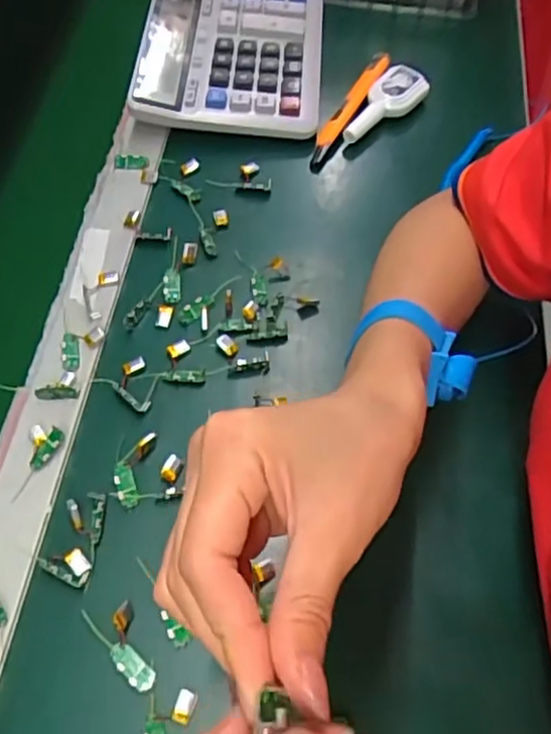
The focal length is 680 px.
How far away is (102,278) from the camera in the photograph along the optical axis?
498 mm

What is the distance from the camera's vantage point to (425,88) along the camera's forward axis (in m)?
0.557

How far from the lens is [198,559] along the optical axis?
21.4 centimetres

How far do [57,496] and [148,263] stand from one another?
181mm

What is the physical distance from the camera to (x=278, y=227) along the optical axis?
1.685ft

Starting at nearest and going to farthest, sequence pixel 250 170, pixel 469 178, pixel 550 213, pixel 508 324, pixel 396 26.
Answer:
1. pixel 550 213
2. pixel 469 178
3. pixel 508 324
4. pixel 250 170
5. pixel 396 26

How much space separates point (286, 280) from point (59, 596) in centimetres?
25.2

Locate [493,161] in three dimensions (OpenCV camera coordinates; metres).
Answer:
(0.123, -0.117, 0.385)

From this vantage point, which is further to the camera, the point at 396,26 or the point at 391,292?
the point at 396,26

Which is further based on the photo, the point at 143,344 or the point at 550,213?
the point at 143,344

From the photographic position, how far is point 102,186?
21.36 inches

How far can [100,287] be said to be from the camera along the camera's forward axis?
1.623 ft

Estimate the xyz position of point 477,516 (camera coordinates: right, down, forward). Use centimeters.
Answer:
(11.9, 8.7, 42.1)

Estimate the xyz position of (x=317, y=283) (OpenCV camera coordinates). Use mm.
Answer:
(30, -61, 494)

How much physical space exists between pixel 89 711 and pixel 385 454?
0.236 metres

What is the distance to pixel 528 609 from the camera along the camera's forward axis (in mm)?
409

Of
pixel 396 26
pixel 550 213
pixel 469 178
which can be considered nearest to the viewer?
pixel 550 213

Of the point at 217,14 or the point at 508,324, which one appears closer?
the point at 508,324

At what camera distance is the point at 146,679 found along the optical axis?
0.379 metres

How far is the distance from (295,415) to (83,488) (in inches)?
8.90

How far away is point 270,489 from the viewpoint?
0.228 metres

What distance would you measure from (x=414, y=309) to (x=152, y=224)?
0.841 ft

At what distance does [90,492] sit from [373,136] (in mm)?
355
